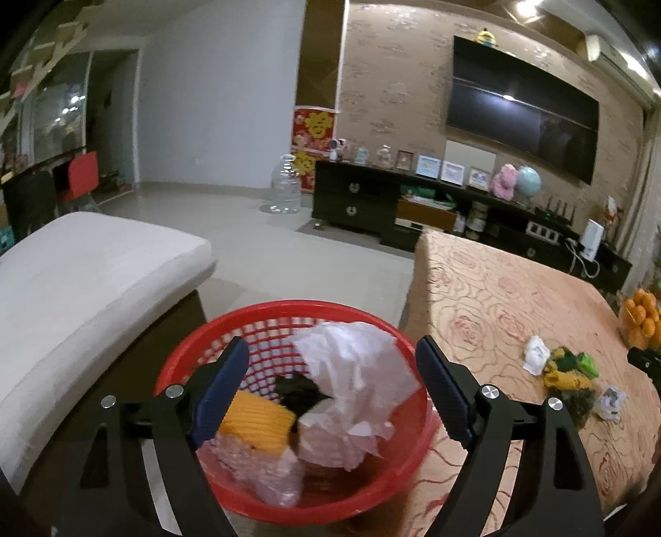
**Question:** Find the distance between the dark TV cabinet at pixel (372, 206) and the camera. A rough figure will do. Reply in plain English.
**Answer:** I'd estimate 5 feet.

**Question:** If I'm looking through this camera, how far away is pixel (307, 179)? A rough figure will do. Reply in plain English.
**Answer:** Roughly 6 feet.

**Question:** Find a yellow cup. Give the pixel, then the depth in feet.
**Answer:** I can't spot any yellow cup.

